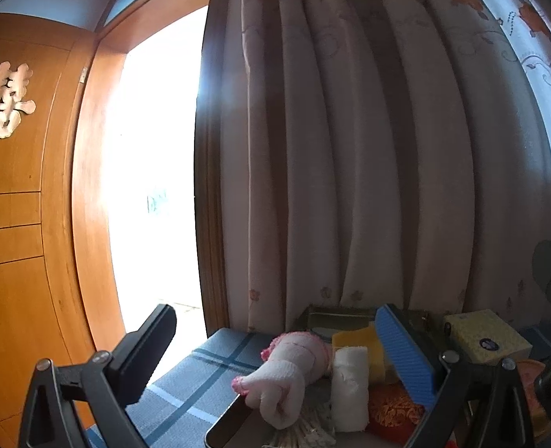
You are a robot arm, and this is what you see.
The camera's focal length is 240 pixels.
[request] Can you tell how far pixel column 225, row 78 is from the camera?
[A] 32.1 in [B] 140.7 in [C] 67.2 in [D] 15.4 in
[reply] D
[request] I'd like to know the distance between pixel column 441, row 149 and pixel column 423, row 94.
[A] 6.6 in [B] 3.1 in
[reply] B
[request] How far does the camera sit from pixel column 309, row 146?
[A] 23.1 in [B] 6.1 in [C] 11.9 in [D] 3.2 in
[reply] C
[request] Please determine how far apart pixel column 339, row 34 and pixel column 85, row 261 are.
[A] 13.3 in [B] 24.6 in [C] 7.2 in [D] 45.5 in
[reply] D
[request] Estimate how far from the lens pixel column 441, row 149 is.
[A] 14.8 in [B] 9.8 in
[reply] B
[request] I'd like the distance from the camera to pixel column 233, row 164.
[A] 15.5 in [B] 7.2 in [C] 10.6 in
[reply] A
